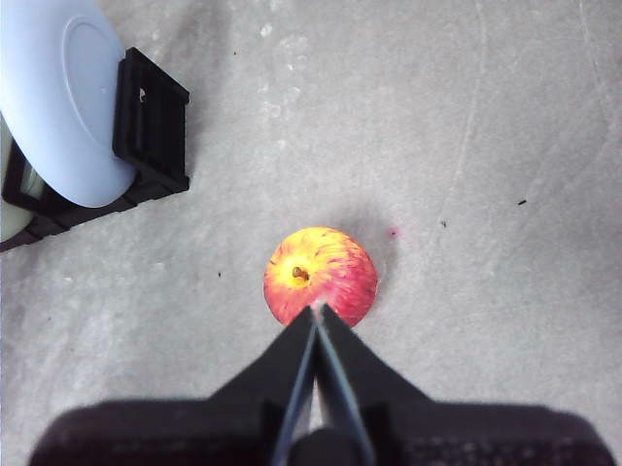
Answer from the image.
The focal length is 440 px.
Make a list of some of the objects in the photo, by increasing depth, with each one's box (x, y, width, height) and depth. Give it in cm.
- red yellow apple: [264, 226, 113, 100]; 28.1 cm
- black plastic dish rack: [0, 48, 190, 203]; 42.4 cm

